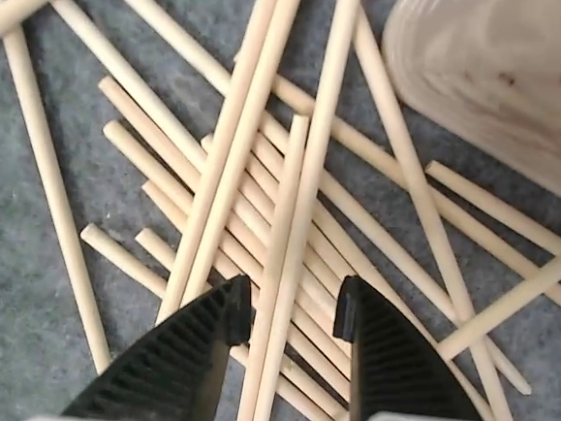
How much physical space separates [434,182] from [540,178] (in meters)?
0.032

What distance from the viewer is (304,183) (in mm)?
126

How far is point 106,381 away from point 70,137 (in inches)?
3.08

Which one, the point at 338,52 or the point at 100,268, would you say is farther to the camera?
the point at 100,268

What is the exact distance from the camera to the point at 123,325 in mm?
152

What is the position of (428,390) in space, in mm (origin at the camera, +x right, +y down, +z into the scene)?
(29, 35, 85)

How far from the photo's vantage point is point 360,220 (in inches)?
5.40

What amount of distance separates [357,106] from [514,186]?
0.056 meters

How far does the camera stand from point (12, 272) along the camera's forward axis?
14.6 centimetres

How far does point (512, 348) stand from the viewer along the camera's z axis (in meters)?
0.154

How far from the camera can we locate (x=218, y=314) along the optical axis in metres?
0.112

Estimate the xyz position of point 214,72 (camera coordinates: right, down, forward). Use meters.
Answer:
(-0.019, -0.039, 0.124)

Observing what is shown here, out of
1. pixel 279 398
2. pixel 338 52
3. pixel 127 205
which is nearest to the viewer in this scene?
pixel 338 52

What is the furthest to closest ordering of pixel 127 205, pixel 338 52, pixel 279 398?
1. pixel 279 398
2. pixel 127 205
3. pixel 338 52

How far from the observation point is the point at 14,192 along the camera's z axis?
13.8 centimetres

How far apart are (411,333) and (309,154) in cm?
5.4

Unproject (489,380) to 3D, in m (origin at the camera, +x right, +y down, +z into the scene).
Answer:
(0.074, 0.060, 0.152)

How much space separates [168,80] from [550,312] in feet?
0.482

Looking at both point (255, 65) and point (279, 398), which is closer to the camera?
point (255, 65)

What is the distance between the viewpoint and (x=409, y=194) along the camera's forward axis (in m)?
0.138

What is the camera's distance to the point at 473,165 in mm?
135

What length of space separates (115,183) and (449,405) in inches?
4.32

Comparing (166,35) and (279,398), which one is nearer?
(166,35)
